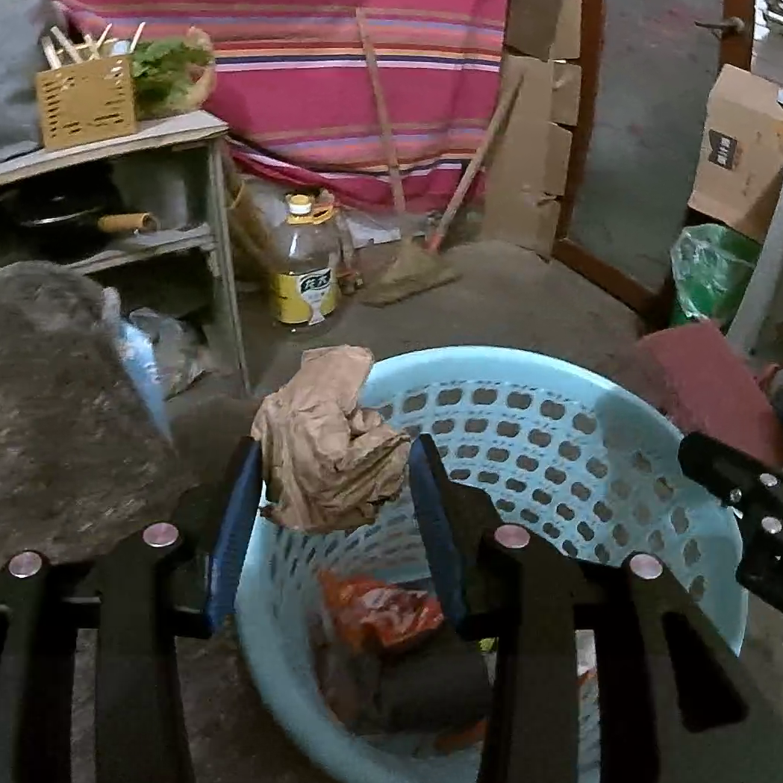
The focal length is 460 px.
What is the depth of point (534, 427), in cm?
27.7
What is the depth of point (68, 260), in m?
0.692
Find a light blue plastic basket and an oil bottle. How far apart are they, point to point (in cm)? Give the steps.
Light blue plastic basket: at (571, 455), depth ≈ 26.9 cm
Oil bottle: at (305, 290), depth ≈ 104.3 cm
Difference across the image ≈ 28.4 cm
Depth difference = 104.3 - 26.9 = 77.4 cm
Straight-line distance = sqrt(difference across the image^2 + depth difference^2) = sqrt(28.4^2 + 77.4^2) = 82.4 cm
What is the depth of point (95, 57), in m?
0.548
